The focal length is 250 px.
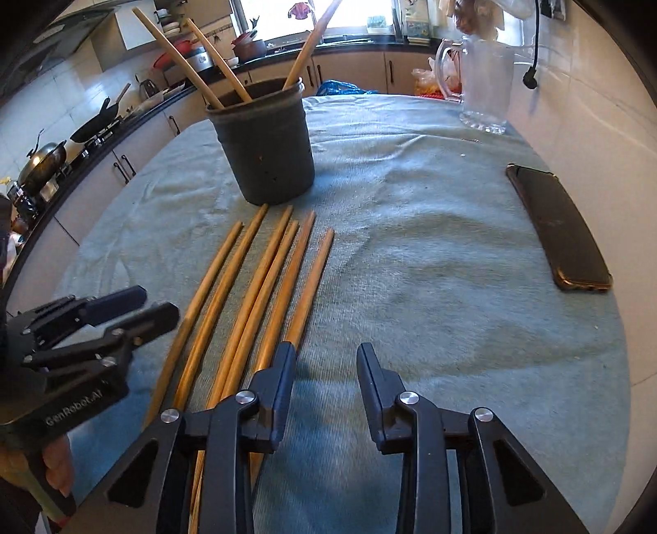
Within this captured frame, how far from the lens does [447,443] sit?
65mm

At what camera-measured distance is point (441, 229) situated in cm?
17.7

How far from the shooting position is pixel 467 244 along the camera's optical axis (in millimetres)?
166

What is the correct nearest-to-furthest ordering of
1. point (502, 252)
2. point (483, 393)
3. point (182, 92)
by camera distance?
1. point (483, 393)
2. point (502, 252)
3. point (182, 92)

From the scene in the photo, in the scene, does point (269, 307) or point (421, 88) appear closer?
point (269, 307)

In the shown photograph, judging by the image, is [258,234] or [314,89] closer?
[258,234]

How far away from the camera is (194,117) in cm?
113.0

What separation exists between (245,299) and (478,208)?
0.205m

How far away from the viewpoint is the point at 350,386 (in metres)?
0.128

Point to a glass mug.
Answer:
(485, 82)

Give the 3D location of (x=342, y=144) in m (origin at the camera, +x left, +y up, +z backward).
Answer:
(-0.022, 0.167, -0.268)

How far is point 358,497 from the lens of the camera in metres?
0.092

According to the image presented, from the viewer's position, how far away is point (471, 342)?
128 mm

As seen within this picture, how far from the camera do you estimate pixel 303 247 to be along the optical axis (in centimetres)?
18.2

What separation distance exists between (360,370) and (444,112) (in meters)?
0.431

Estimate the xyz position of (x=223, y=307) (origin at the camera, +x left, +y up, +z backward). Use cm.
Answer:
(7.0, -1.7, -16.7)

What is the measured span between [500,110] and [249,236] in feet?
1.299

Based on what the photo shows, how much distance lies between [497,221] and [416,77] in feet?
3.605

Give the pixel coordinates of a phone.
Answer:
(563,230)
